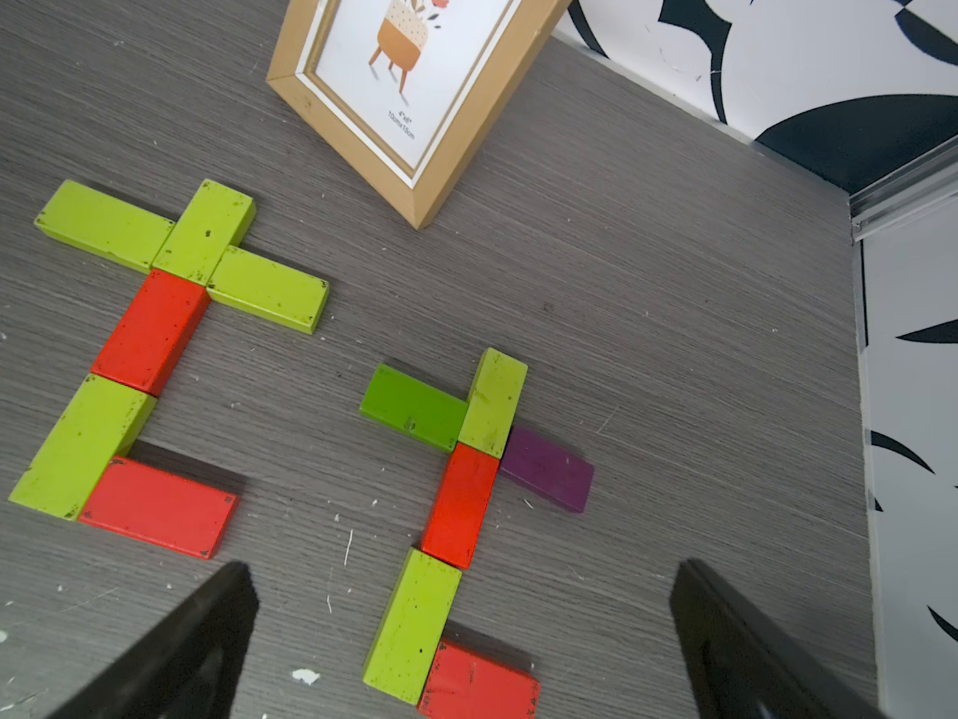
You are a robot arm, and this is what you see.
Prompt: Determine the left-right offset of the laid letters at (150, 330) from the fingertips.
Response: Seen from the wrist camera, the laid letters at (150, 330) is offset from the fingertips by 0.171 m to the left.

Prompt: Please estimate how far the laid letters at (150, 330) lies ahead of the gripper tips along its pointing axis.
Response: The gripper's remaining advance to be level with the laid letters at (150, 330) is 0.141 m.

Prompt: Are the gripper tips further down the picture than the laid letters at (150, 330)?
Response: Yes.

